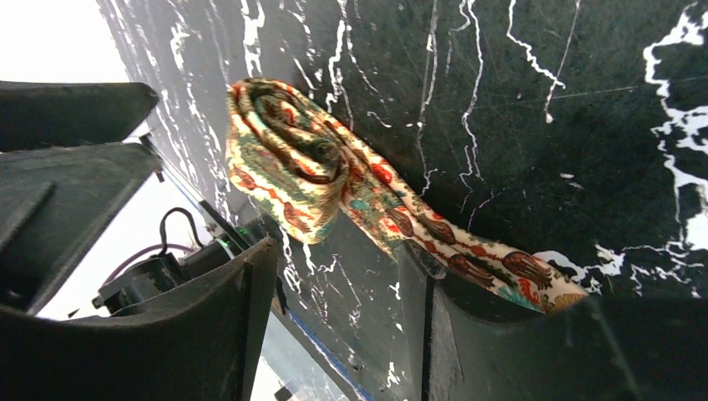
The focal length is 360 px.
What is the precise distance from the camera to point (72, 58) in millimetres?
496

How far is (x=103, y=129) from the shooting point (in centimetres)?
19.6

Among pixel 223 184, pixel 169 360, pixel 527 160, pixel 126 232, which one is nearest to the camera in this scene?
pixel 169 360

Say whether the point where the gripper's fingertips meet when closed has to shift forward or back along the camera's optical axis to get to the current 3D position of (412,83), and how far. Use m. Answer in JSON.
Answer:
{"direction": "back", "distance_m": 0.018}

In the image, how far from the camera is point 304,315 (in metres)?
0.38

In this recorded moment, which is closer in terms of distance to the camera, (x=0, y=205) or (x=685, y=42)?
(x=685, y=42)

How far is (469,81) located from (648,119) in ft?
0.16

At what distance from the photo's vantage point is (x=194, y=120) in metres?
0.36

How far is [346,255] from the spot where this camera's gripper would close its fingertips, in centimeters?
9.0

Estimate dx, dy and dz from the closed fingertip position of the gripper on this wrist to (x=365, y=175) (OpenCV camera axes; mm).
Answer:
(13, -31, 18)

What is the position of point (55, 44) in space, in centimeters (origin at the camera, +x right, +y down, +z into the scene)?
(-39.8, -21.2, 47.6)

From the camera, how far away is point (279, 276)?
15.12 inches

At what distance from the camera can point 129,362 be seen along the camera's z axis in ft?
0.17

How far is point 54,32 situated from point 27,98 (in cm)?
41.2

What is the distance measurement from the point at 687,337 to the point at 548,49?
0.08 m

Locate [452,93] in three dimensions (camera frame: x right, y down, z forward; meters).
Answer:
(0.033, -0.037, 0.120)

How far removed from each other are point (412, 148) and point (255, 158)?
7.0 centimetres

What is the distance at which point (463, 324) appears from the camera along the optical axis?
0.07 metres

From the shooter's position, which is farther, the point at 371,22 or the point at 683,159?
the point at 371,22

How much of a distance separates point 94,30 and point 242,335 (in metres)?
0.58

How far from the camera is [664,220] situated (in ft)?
0.30

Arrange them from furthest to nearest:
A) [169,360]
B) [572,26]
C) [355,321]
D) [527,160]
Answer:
[355,321] → [527,160] → [572,26] → [169,360]

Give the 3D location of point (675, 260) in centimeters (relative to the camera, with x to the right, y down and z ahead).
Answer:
(8.3, 1.4, 9.3)

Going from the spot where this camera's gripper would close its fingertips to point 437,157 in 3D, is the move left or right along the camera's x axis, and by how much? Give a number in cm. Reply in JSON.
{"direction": "right", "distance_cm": 4.0}

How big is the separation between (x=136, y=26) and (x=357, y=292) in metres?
0.34

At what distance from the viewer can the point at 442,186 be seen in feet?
0.47

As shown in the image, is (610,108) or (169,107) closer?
(610,108)
